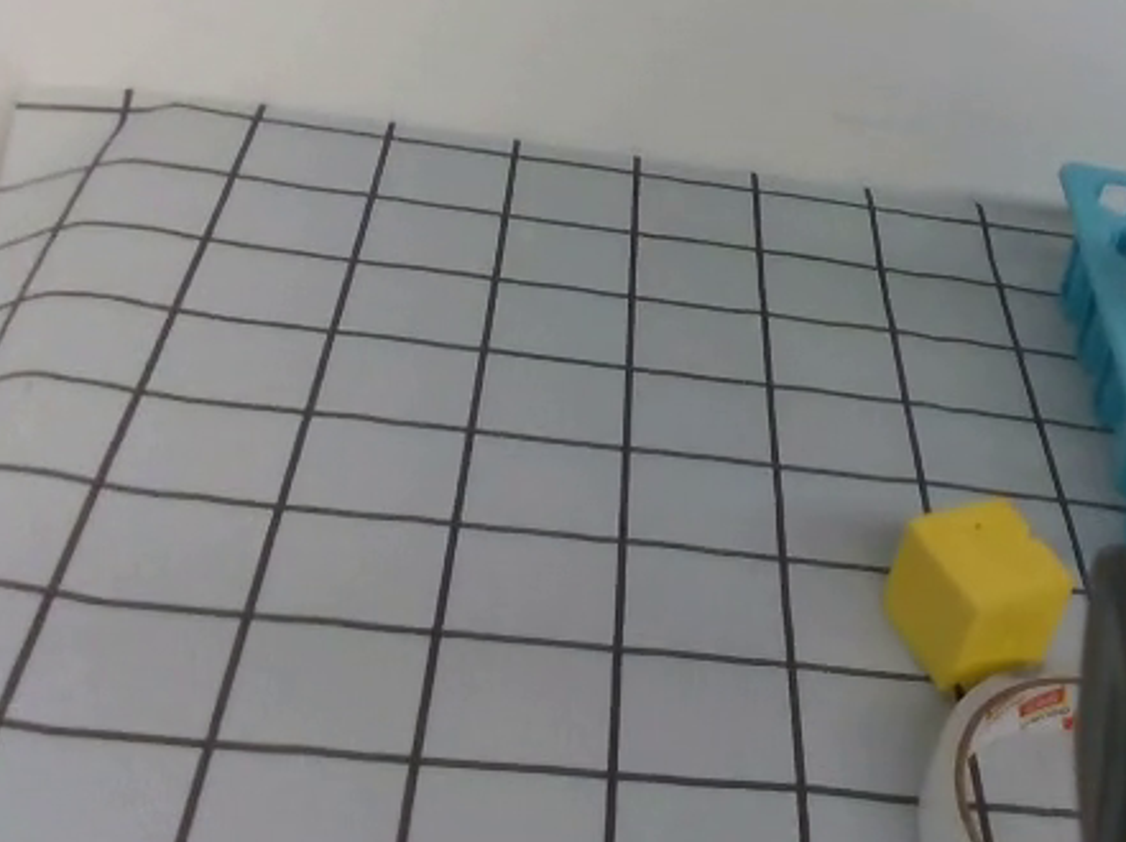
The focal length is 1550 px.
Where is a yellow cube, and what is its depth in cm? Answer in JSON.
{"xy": [976, 595], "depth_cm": 43.9}
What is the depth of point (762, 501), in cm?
51.1
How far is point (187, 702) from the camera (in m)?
0.402
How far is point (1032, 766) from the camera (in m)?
0.443
